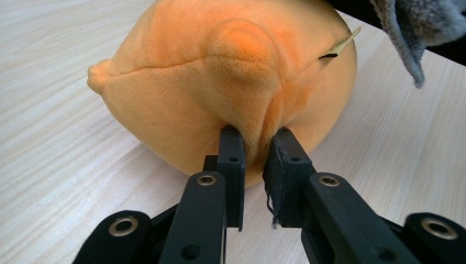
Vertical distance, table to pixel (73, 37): 0 centimeters
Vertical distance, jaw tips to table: 6 centimeters
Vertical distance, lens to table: 15 centimeters
